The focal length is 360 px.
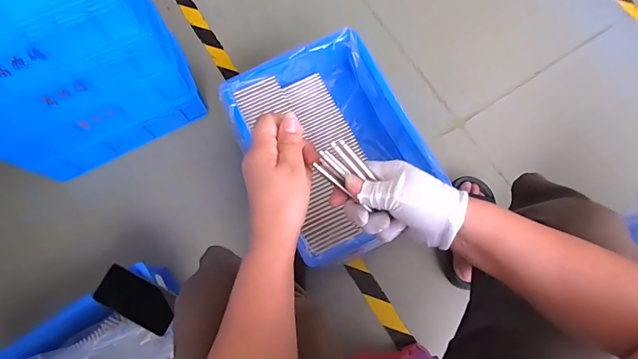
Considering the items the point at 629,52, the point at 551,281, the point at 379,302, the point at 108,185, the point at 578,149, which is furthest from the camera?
the point at 578,149

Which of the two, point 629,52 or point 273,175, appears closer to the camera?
point 273,175

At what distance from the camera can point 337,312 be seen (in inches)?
31.01

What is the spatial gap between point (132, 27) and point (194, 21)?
1.383 ft

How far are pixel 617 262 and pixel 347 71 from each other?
63.3 centimetres

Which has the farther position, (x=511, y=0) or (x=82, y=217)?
(x=511, y=0)

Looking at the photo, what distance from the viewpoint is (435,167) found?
659 millimetres

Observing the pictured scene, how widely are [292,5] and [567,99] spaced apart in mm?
953

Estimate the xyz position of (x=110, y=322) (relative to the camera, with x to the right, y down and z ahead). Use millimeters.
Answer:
(-396, 274, 702)

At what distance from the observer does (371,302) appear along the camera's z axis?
2.611ft

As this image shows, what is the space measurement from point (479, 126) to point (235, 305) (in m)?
0.78

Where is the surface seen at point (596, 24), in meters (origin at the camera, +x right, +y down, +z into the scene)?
(0.817, -0.456, 1.038)

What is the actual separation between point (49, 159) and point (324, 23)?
28.83 inches

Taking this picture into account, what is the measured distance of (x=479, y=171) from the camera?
894 mm

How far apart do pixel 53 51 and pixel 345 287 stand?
69.4cm

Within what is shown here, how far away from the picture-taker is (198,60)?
98.1 cm

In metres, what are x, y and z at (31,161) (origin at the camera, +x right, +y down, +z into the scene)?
(-0.606, -0.038, 0.796)

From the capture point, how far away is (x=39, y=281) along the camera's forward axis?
812 millimetres

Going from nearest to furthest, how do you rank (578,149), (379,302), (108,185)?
(379,302) < (108,185) < (578,149)

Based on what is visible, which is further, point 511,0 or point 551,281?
point 511,0

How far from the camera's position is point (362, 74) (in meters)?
0.75

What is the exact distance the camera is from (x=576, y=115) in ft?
3.90

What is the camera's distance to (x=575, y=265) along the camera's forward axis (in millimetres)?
305
